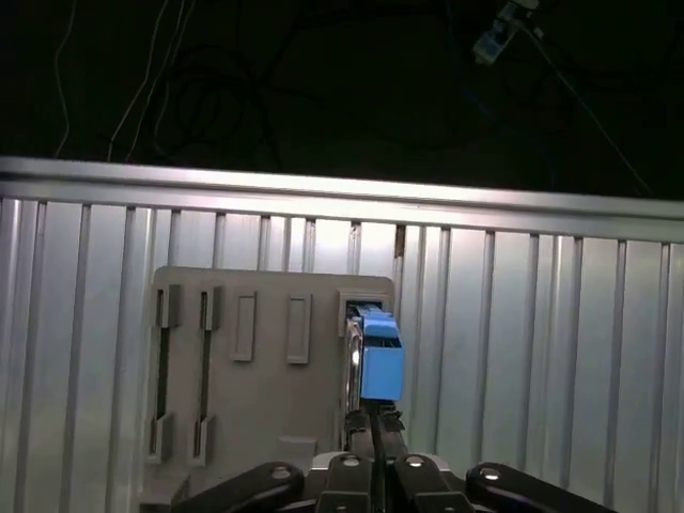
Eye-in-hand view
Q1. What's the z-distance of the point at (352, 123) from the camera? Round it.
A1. 119 cm

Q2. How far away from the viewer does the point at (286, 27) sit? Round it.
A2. 120 cm

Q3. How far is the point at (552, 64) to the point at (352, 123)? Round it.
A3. 60 cm

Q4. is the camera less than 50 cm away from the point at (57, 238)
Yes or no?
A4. yes

